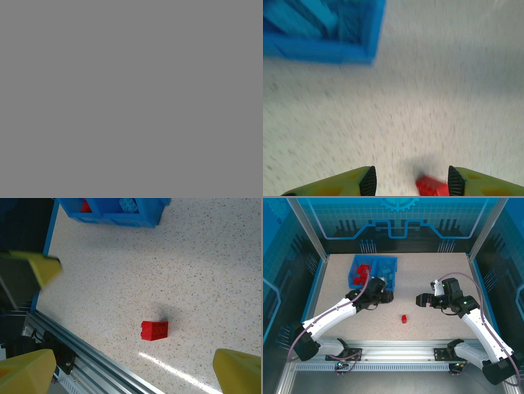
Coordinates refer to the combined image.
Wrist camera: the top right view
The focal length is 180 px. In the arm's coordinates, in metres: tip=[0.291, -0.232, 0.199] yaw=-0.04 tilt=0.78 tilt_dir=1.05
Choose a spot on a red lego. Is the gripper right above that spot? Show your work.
Red lego: at (434, 193)
Where the gripper would land: (359, 156)
Offset right in the image ≈ 0.092 m
Offset up in the image ≈ -0.046 m
Image right, in the arm's axes = (cos(yaw), sin(yaw)) = (cos(-0.04), sin(-0.04)) = (0.999, -0.040)
Image up, in the arm's axes = (-sin(yaw), cos(yaw)) = (0.040, 0.999)
Move = offset right × image right + offset up × image up = 0.092 × (0.999, -0.040) + (-0.046) × (0.040, 0.999) = (0.090, -0.050) m
New position = tip + move = (0.291, -0.232) + (0.090, -0.050) = (0.381, -0.282) m
Length of the move = √(0.090² + (-0.050)²) = 0.103 m
Lined up (within 0.02 m)? 0.103 ≥ 0.02, so no
